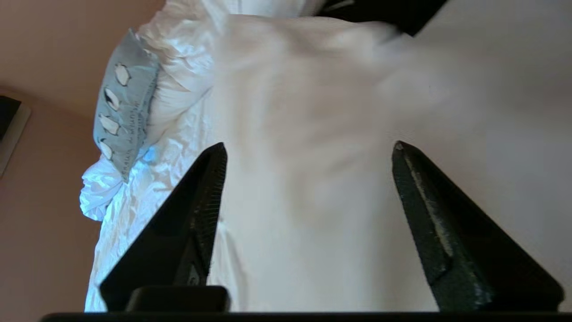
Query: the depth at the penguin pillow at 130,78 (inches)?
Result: 42.5 inches.
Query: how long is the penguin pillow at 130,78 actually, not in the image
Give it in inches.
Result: 20.9 inches.
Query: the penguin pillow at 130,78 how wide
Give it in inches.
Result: 8.2 inches.
